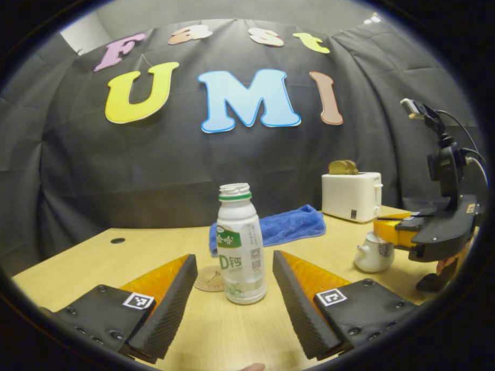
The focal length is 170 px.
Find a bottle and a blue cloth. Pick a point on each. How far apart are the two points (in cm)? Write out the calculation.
Bottle: pixel (239, 232), depth ≈ 18.3 cm
Blue cloth: pixel (298, 224), depth ≈ 42.2 cm
Gap in the image plane ≈ 19.2 cm
Depth gap = 42.2 − 18.3 = 23.9 cm
Distance = √(gap in the image plane² + depth gap²) = √(19.2² + 23.9²) = 30.7 cm
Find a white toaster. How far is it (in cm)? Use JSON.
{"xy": [351, 192], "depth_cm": 47.0}
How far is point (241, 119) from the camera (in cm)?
57.7
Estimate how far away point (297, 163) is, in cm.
59.9
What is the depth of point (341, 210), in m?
0.501
